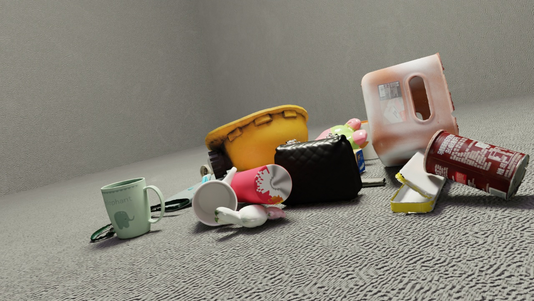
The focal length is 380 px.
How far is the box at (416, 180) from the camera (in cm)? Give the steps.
Edges: (417, 152), (417, 213)
True size parallel to the image plane: about 10.2 cm
Size in pixels = 213 - 152 = 61 px
Depth = focal length * true size / size in pixels = 380 * 10.2 / 61 = 63.5 cm
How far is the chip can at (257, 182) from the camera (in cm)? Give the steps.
Edges: (235, 193), (291, 179)
True size parallel to the image plane: about 11.1 cm
Size in pixels = sqrt((291 - 235)^2 + (193 - 179)^2) = 58 px
Depth = focal length * true size / size in pixels = 380 * 11.1 / 58 = 72.7 cm
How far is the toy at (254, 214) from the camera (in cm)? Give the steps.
Edges: (214, 216), (285, 216)
True size parallel to the image plane: about 12.0 cm
Size in pixels = 285 - 214 = 71 px
Depth = focal length * true size / size in pixels = 380 * 12.0 / 71 = 64.2 cm
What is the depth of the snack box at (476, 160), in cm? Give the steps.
Edges: (425, 150), (523, 178)
True size parallel to the image plane: about 15.0 cm
Size in pixels = sqrt((523 - 425)^2 + (178 - 150)^2) = 102 px
Depth = focal length * true size / size in pixels = 380 * 15.0 / 102 = 55.9 cm
